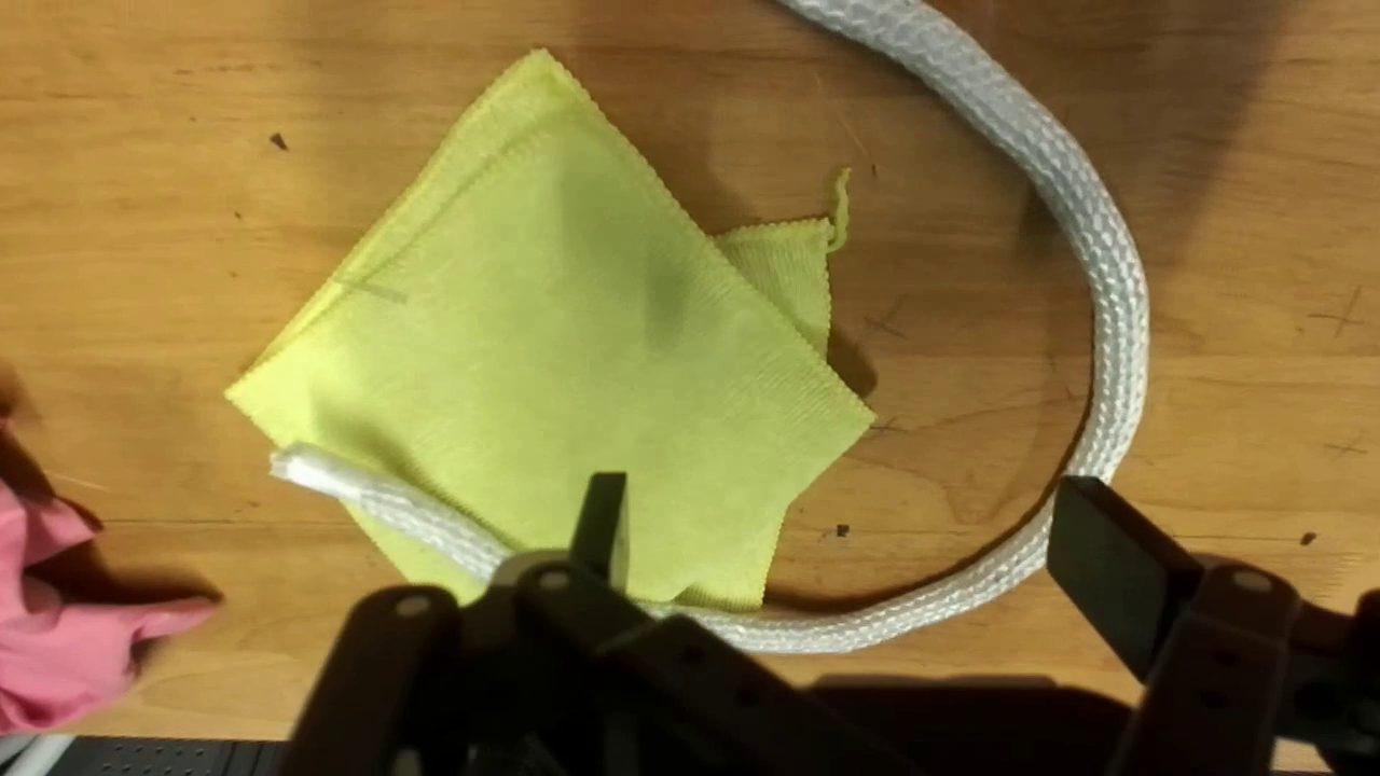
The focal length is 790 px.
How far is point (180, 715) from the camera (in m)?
0.37
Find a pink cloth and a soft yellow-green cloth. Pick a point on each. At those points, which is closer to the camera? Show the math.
Pink cloth: at (69, 639), depth ~ 30.1 cm
Soft yellow-green cloth: at (539, 343), depth ~ 21.2 cm
Depths: 21.2 < 30.1
Closer: soft yellow-green cloth
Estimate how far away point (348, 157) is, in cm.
20.9
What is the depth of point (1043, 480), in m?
0.26
